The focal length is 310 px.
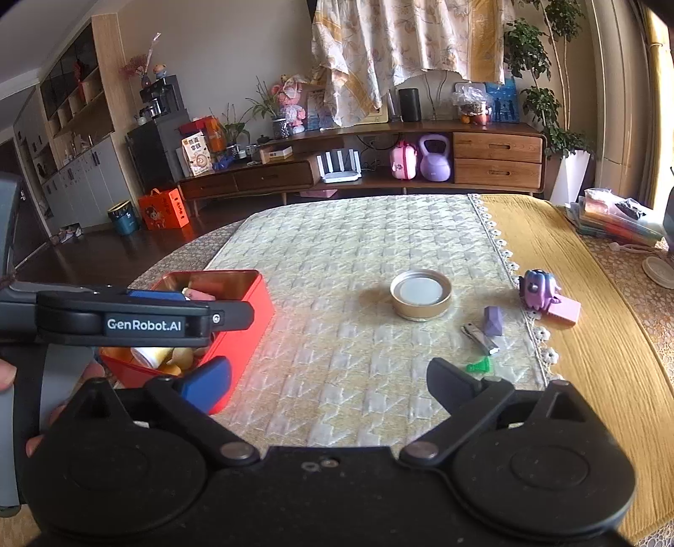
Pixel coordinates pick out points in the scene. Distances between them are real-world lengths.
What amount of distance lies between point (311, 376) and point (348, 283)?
163 millimetres

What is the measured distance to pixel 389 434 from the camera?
0.817 feet

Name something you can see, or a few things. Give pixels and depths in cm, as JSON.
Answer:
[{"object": "box", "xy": [248, 349], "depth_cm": 35.0}]

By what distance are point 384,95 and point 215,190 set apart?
133.1 cm

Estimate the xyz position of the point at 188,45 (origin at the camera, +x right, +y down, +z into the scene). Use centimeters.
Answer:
(-111.4, -189.1, 171.0)

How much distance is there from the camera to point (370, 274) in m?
0.450

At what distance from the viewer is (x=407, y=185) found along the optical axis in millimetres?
1637

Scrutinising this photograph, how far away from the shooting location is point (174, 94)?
197.1 cm

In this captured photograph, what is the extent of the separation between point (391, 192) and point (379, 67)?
781 millimetres

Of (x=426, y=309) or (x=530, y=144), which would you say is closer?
(x=426, y=309)

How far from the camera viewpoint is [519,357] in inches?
11.06

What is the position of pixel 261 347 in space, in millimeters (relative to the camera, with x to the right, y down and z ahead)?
(-83, 72, 367)

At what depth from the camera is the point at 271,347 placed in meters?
0.364

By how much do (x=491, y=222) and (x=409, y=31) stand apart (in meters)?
1.501

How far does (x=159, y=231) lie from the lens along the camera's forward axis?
2.289 metres

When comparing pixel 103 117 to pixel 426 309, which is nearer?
pixel 426 309

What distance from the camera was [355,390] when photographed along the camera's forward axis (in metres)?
0.295
